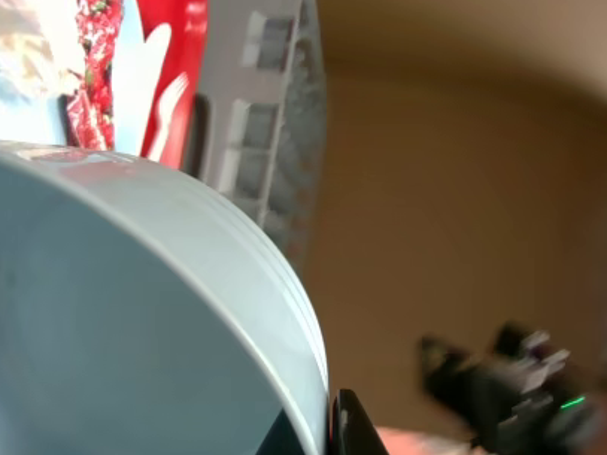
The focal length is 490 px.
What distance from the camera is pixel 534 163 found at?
1041 millimetres

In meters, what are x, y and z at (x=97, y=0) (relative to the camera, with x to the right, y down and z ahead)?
(-0.124, -0.137, 0.301)

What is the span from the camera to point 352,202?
1091 mm

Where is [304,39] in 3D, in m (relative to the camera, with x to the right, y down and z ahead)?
(0.003, -0.260, 0.678)

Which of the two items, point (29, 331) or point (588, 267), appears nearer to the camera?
point (29, 331)

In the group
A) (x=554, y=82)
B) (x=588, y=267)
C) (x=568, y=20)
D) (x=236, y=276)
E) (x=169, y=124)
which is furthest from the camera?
(x=588, y=267)

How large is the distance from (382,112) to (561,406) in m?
0.75

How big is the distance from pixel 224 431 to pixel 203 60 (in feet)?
1.46

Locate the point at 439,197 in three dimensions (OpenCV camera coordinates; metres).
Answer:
(0.305, -0.066, 1.073)

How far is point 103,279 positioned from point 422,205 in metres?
1.00

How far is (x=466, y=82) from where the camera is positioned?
3.322 ft

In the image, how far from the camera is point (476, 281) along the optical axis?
1.06m

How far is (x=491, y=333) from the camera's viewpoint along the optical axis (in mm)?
1045

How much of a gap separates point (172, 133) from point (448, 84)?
75.5cm

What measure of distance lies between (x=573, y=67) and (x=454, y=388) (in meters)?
0.68

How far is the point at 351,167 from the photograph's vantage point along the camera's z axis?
3.594 feet

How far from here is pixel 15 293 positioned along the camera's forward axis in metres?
0.13

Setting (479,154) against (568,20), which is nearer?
(568,20)

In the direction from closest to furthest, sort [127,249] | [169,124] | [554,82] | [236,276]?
[236,276]
[127,249]
[169,124]
[554,82]

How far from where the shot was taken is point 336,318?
1076 millimetres

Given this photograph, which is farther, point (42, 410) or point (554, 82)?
point (554, 82)

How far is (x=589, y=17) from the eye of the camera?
0.72 meters
